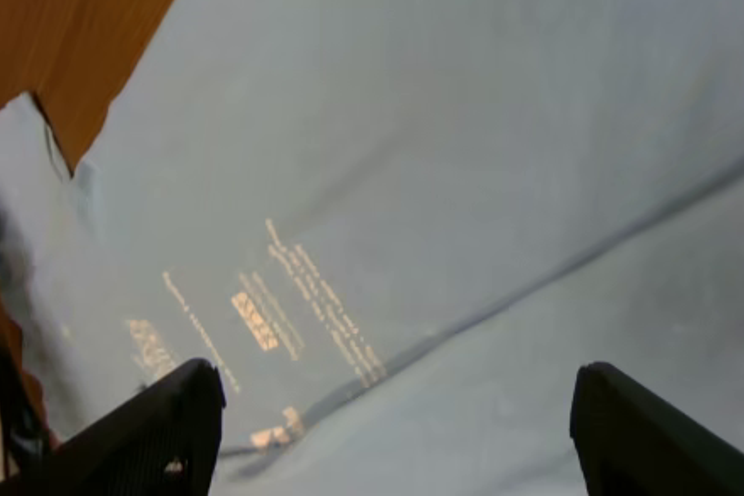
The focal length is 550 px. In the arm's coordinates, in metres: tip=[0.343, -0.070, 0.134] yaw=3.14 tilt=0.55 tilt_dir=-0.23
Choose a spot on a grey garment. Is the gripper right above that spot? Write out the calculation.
Grey garment: at (462, 70)
Going straight down, the gripper lands at: (589, 183)
Error right in the picture ~ -0.055 m
Error up in the picture ~ 0.040 m
Picture right, in the arm's axes = (cos(yaw), sin(yaw)) = (cos(3.14), sin(3.14)) = (-1.000, 0.002)
Picture up, in the arm's axes = (-sin(yaw), cos(yaw)) = (-0.002, -1.000)
Move = error right * picture right + error up * picture up = -0.055 * (-1.000, 0.002) + 0.040 * (-0.002, -1.000) = (0.055, -0.040) m
Target = tip + move = (0.343, -0.070) + (0.055, -0.040) = (0.398, -0.110) m
Distance to move = sqrt(0.055**2 + (-0.040)**2) = 0.068 m
Lined up (within 0.02 m)? 0.068 >= 0.02, so no
